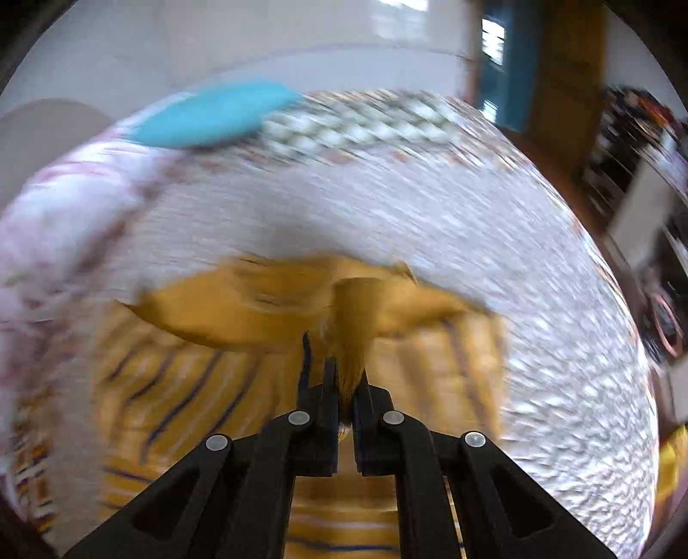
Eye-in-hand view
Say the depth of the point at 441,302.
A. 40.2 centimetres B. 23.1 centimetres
B
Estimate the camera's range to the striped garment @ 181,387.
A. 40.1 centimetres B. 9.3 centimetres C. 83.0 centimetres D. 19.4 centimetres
D
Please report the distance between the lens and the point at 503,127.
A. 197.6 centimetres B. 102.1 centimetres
A
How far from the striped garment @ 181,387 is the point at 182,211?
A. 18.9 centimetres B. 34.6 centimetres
B
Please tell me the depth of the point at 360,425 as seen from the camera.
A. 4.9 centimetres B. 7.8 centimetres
B
